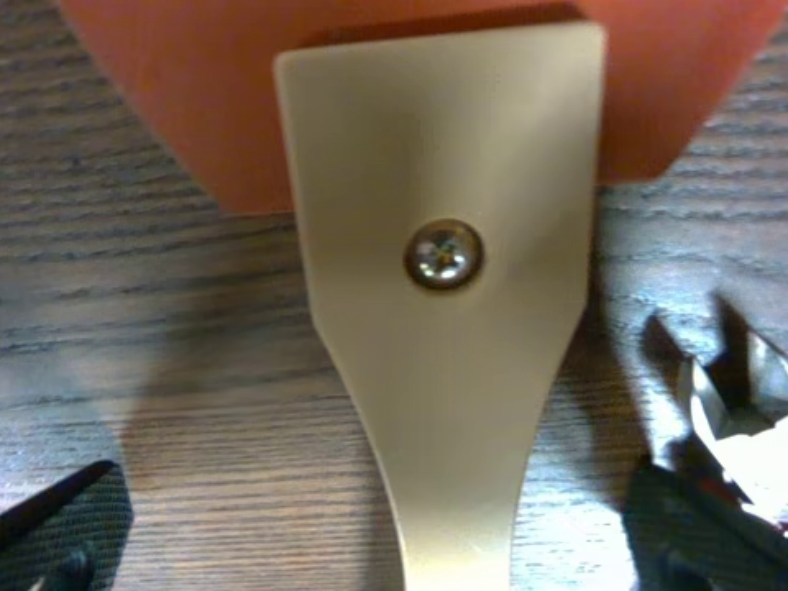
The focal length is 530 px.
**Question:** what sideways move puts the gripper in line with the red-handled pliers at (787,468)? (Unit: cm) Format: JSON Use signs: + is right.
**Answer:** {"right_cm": 6.4}

